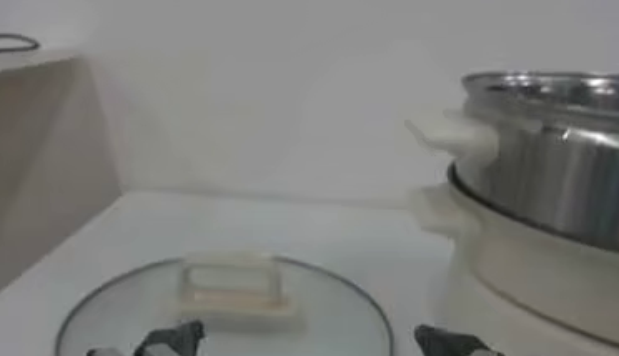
1. nearer the camera? the spot at (197, 15) or the cover seen at (310, 348)
A: the spot at (197, 15)
B: the cover seen at (310, 348)
B
2. nearer the camera? the spot at (333, 190) or the spot at (508, 102)
A: the spot at (508, 102)
B: the spot at (333, 190)
A
